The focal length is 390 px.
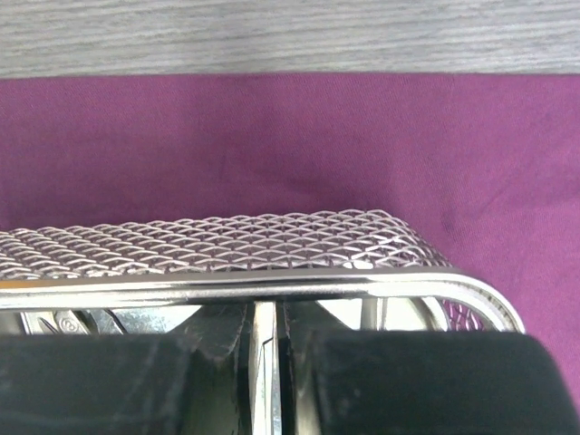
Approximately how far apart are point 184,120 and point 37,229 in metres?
0.071

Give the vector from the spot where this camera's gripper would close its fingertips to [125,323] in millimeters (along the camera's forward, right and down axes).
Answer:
(11, -60, 25)

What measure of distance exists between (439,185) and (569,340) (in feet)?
0.325

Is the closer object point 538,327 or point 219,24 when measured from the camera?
point 219,24

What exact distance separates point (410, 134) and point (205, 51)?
7.9 cm

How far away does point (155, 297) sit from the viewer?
0.086m

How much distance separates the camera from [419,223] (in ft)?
0.511

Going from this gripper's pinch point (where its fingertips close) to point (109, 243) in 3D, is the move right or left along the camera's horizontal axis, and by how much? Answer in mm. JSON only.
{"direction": "left", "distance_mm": 51}

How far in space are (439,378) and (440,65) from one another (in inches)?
5.19

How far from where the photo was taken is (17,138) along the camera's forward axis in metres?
0.138

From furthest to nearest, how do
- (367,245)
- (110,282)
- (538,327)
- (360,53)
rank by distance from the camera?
1. (538,327)
2. (360,53)
3. (367,245)
4. (110,282)

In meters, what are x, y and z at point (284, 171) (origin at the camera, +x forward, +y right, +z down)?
(0.147, -0.002, -0.017)

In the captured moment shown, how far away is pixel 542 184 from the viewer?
154 mm

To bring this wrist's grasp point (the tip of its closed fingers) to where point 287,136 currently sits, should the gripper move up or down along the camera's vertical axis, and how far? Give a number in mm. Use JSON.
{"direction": "up", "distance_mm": 49}

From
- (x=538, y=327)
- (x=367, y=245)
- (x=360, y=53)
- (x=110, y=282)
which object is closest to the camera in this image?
(x=110, y=282)

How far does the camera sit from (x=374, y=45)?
0.445 ft

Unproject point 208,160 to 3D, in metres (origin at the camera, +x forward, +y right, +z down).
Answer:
(0.144, -0.030, -0.021)

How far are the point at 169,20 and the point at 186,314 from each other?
111mm

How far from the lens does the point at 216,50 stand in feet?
0.437

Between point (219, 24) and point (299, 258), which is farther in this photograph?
point (219, 24)

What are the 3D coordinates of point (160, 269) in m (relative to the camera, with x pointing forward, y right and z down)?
(0.099, -0.033, 0.013)

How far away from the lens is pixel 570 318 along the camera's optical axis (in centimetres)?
17.4

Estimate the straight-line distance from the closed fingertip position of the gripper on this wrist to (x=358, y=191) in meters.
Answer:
0.046

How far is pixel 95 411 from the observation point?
29 millimetres

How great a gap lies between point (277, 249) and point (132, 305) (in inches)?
1.64

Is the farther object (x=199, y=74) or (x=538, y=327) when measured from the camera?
(x=538, y=327)

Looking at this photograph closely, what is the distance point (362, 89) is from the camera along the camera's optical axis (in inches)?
5.49
